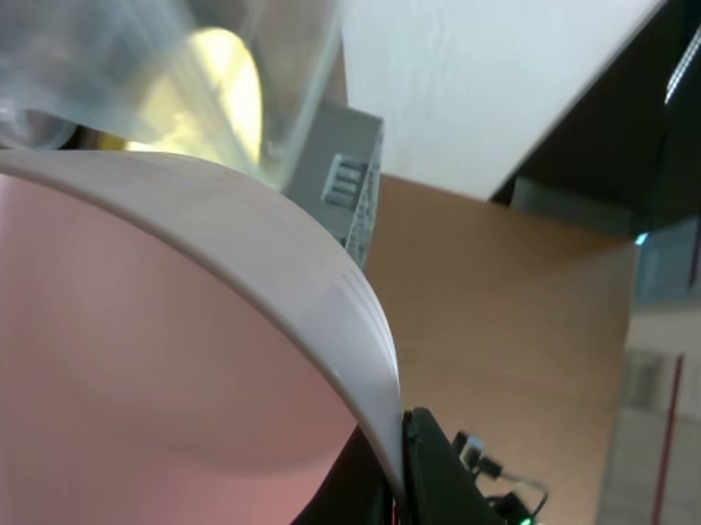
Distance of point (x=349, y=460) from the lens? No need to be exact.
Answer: 7 centimeters.
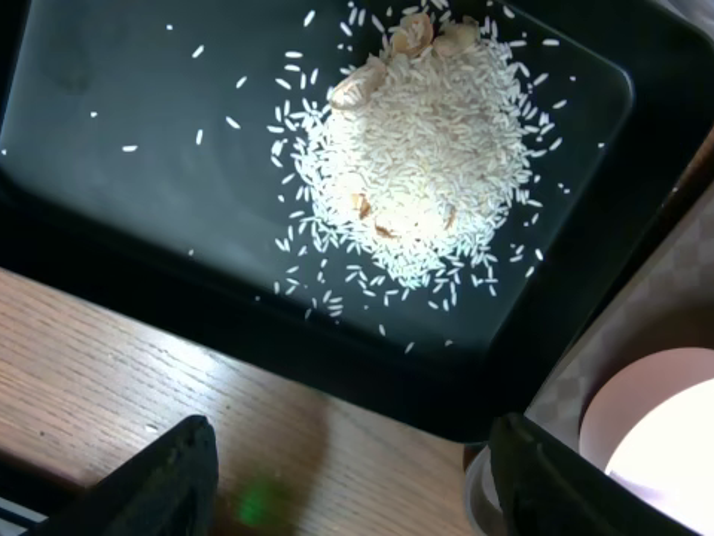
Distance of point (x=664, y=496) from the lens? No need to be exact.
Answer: 23 centimeters.
